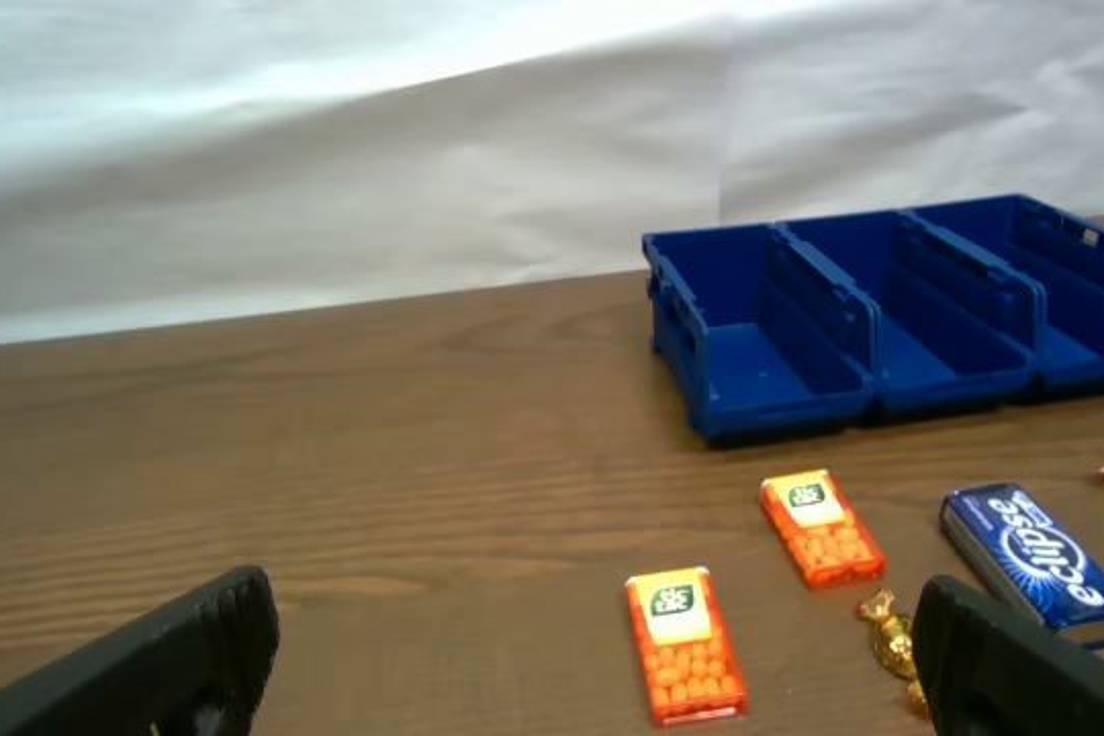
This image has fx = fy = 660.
To get the blue tray at (966, 307) to the orange candy box at (833, 548), which way does it have to go in the frame: down or up?
down
State which way the blue tray at (966, 307) must move sideways for it to be horizontally centred in the photo.
left
To reach where the blue tray at (966, 307) sits, must the gold candy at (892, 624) move closer to the camera or farther from the camera?
farther
Using the gold candy as the anchor, which vertical direction in the image is the blue tray at (966, 307)? Answer up or down.
up
Would moving the gold candy left or right bring it to the horizontal centre of the image?
left
